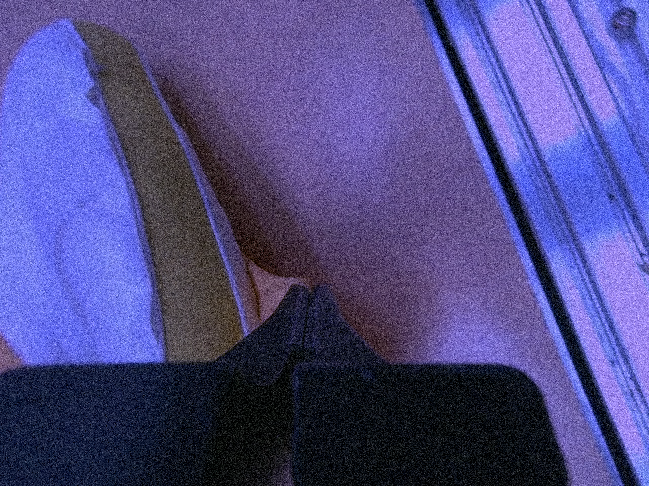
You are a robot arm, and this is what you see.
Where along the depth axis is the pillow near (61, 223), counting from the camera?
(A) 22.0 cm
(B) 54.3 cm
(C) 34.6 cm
A
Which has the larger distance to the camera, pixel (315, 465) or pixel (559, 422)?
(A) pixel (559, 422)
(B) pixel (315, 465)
A
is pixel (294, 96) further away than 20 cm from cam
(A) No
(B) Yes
B
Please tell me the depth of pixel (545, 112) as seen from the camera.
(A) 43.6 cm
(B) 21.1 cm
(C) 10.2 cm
B
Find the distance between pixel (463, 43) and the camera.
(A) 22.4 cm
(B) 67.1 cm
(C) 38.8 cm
A
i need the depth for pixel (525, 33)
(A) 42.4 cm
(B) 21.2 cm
B
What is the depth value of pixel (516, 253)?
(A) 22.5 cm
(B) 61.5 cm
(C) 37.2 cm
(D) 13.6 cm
A
